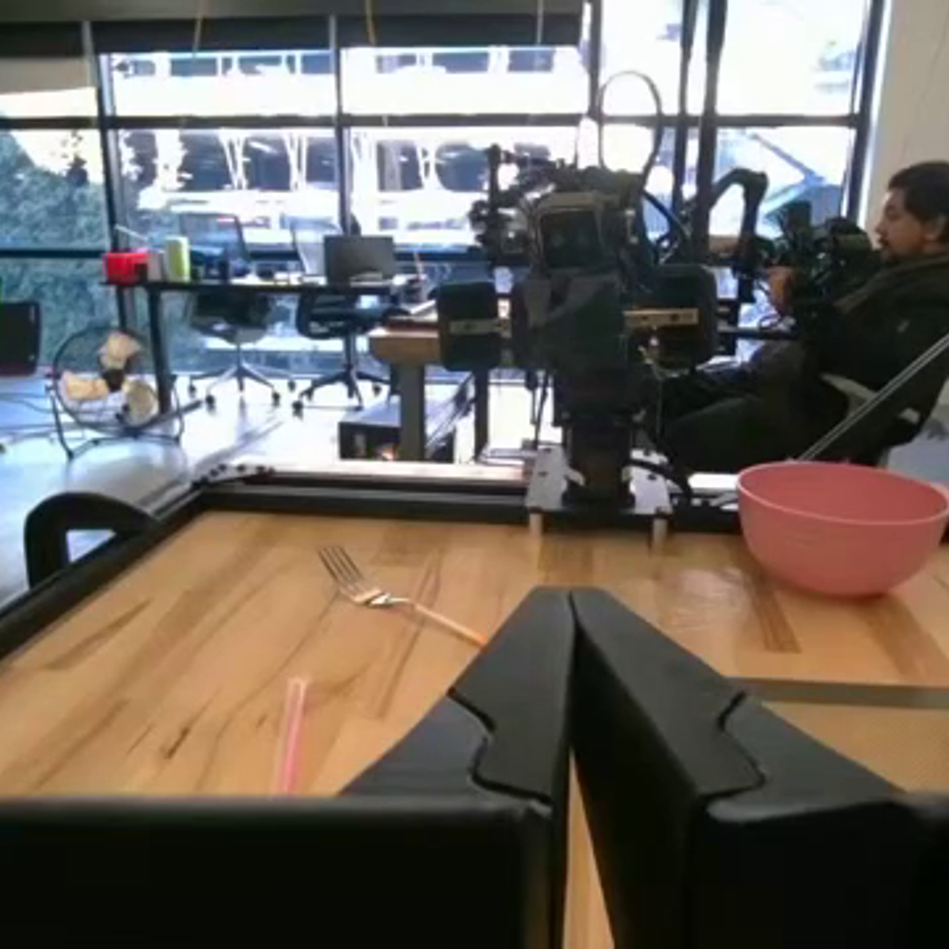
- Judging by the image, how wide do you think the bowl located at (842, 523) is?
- Approx. 13.3 cm.
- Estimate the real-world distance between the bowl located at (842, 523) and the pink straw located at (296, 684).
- Approx. 37.2 cm.
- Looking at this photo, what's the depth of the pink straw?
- Approx. 50.4 cm.
